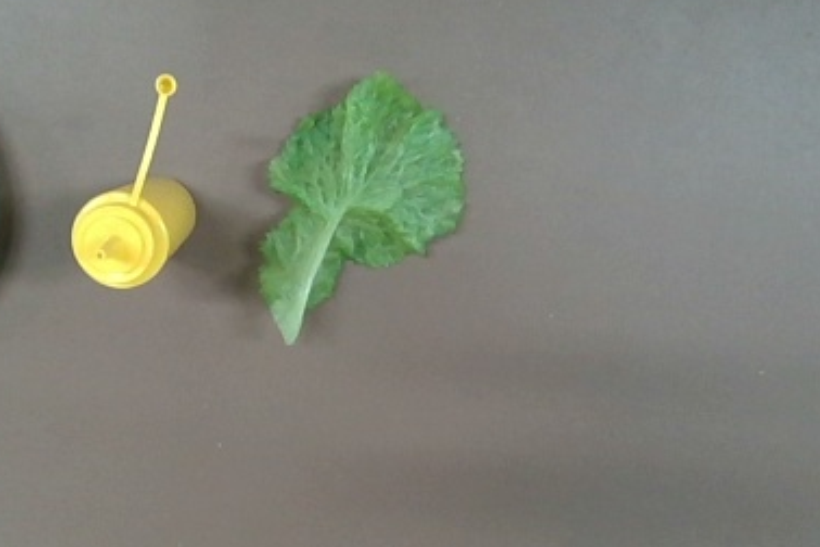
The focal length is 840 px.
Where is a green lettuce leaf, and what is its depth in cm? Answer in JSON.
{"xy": [372, 170], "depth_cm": 52.3}
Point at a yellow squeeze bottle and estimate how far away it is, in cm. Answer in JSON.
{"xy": [131, 229], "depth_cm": 39.9}
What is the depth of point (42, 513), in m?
0.604
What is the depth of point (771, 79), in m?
0.530
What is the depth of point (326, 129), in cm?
53.1
